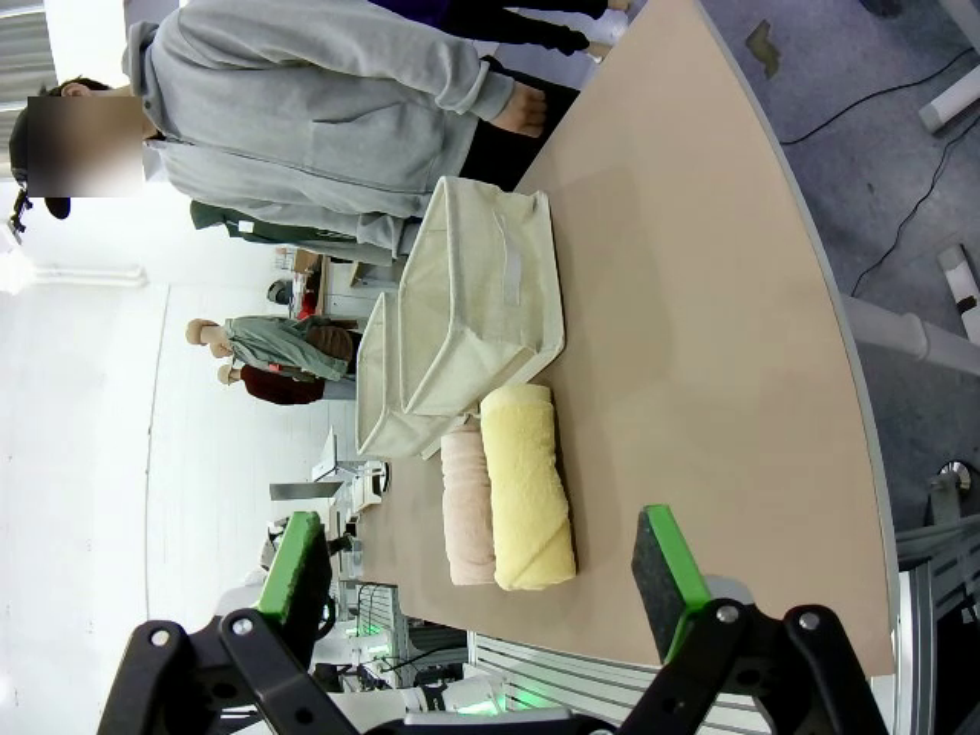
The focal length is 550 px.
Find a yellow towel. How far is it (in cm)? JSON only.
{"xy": [532, 529], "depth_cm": 53.2}
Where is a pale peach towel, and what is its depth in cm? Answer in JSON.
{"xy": [467, 524], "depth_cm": 68.8}
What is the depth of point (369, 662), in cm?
206.9
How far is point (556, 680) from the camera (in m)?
0.818
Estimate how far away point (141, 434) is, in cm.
437.3
